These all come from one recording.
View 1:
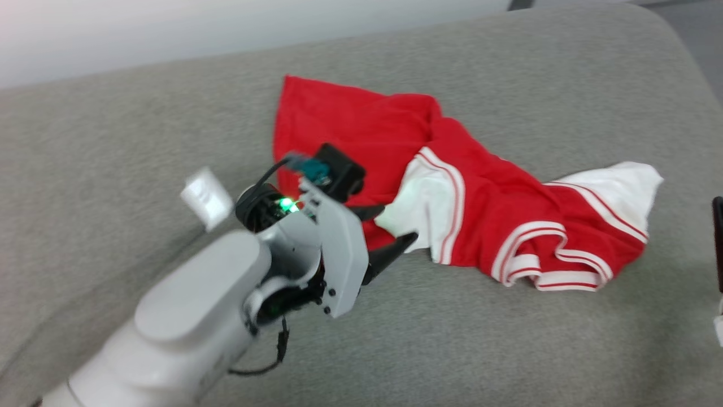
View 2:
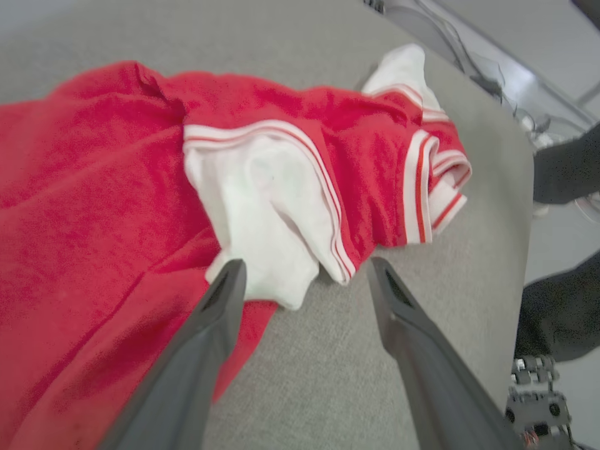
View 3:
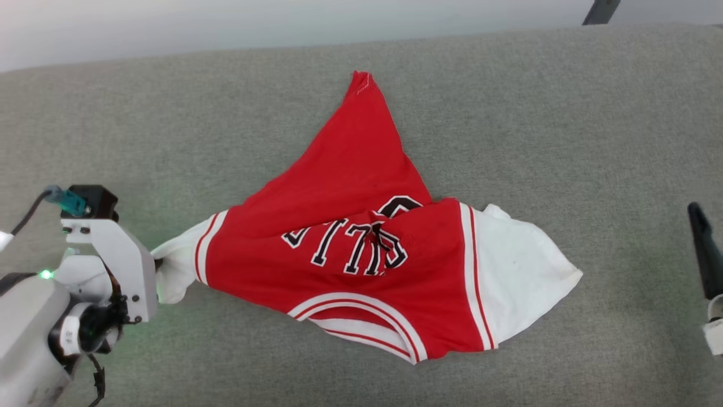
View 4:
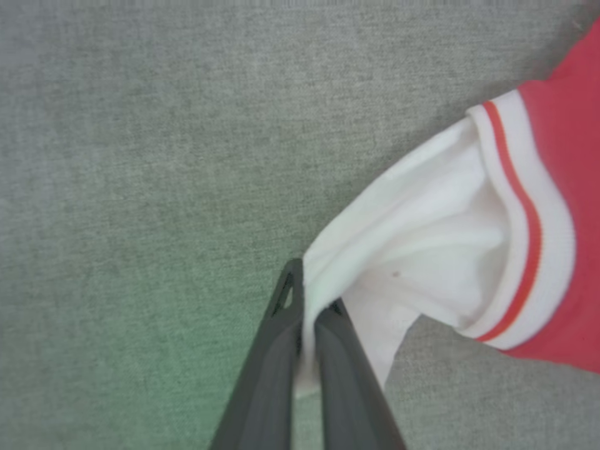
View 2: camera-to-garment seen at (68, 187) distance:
6.5 in
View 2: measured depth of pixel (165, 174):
7.7 in
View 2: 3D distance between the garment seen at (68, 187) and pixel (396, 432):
9.2 in
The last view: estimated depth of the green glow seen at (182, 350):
4.9 in
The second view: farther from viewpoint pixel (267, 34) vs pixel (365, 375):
Pixel (267, 34)
